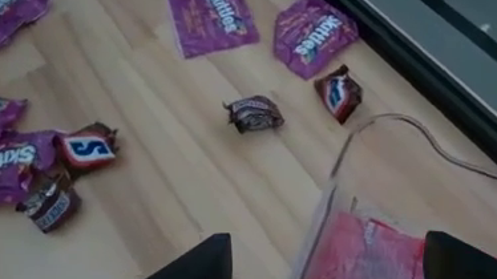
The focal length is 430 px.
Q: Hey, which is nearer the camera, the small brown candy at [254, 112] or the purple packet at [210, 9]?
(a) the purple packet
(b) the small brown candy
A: b
